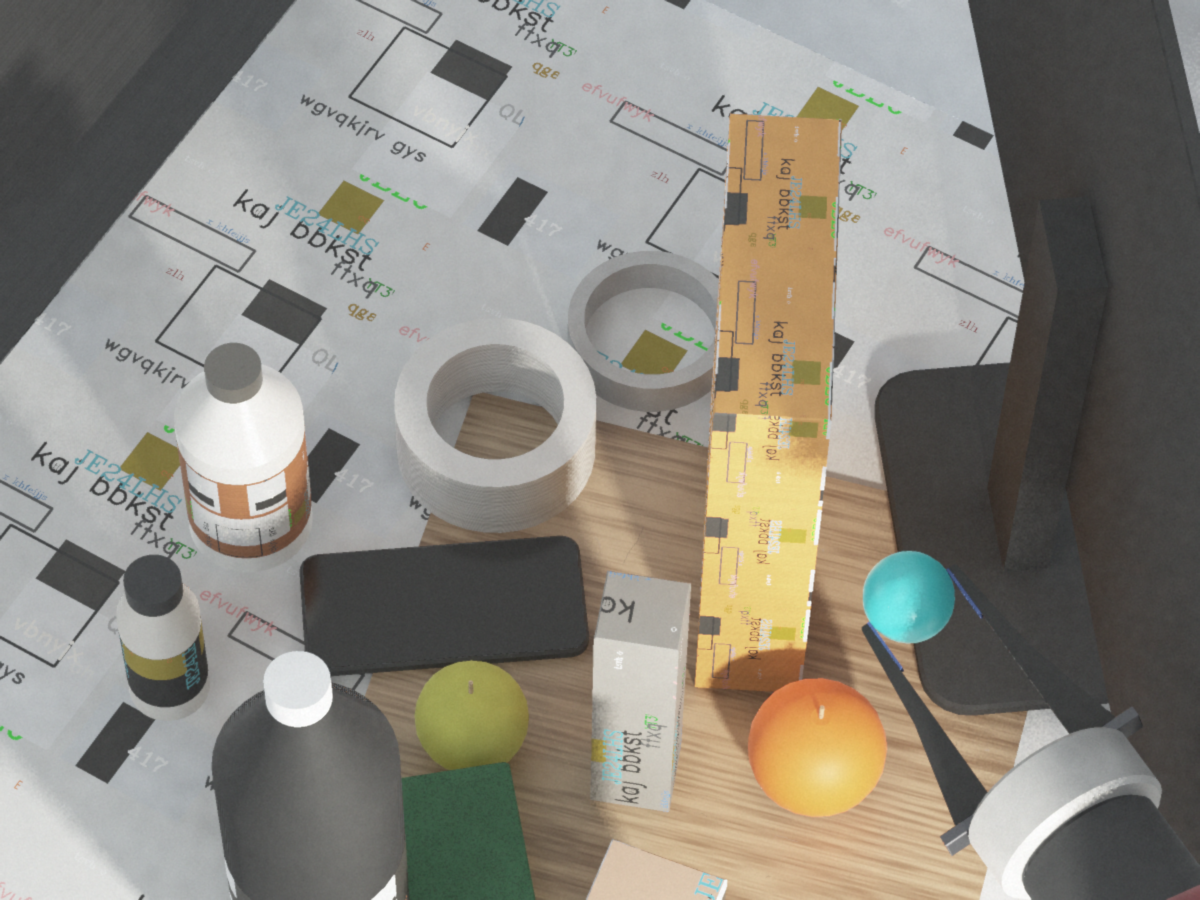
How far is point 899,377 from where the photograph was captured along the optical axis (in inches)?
87.71

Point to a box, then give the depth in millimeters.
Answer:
(769, 400), 1905 millimeters

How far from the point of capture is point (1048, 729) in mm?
2122

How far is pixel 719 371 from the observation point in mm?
1914

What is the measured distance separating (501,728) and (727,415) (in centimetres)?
25.5

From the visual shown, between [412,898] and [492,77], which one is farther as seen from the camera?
[492,77]

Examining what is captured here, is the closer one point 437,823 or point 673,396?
point 437,823

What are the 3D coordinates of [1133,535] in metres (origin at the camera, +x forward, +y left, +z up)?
(1.930, -0.261, -0.042)

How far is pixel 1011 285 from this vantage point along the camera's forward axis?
227.8cm

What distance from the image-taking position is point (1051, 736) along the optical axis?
6.956ft

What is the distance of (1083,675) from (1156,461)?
0.289 m

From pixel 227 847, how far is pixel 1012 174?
2.009 feet

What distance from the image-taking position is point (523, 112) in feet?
7.680

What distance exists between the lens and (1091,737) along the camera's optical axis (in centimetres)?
174.2

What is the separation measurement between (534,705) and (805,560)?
0.197 m

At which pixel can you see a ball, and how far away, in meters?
[908,597], 1.810 meters

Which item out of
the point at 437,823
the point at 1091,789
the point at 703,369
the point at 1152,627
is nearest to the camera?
the point at 1091,789

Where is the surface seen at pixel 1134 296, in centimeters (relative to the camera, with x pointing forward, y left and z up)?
(188.0, -25.5, 7.3)

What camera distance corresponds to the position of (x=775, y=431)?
1.911m
